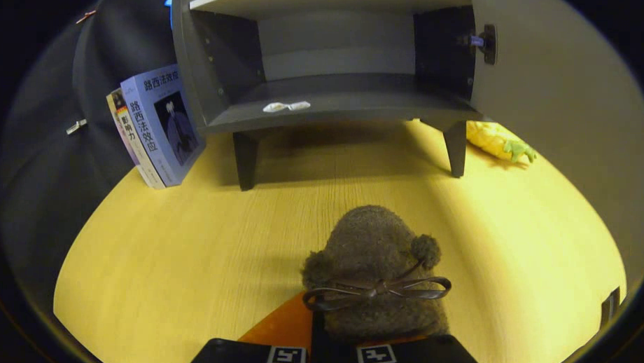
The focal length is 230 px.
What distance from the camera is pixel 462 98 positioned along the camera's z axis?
0.236 meters

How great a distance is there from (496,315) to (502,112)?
0.226m

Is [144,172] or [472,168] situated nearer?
[472,168]

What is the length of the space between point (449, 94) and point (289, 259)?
317 mm

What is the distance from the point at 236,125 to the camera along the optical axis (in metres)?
0.242

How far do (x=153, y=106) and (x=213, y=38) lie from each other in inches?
7.33

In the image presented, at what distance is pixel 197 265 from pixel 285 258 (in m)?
0.112

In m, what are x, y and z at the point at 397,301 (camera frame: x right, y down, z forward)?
(0.036, 0.067, 0.093)

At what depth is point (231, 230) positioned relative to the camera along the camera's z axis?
27.3cm

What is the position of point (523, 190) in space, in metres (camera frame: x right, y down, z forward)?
(0.309, 0.012, 0.253)

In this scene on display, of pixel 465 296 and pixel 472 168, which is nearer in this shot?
pixel 465 296

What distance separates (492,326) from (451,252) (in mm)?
106

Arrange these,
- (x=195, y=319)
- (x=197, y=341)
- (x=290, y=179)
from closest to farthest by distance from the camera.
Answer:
(x=197, y=341)
(x=195, y=319)
(x=290, y=179)

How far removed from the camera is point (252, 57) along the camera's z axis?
379mm

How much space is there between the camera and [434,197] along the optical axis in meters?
0.274

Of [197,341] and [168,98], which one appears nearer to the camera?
[197,341]

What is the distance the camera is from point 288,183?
336 millimetres

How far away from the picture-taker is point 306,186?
1.067 ft

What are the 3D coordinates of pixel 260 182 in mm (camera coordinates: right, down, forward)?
(-97, 1, 349)

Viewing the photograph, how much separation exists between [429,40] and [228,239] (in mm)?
469

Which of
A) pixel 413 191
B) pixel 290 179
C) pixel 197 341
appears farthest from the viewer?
pixel 290 179

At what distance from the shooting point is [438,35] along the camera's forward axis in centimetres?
25.3

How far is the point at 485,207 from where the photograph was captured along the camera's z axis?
0.244m
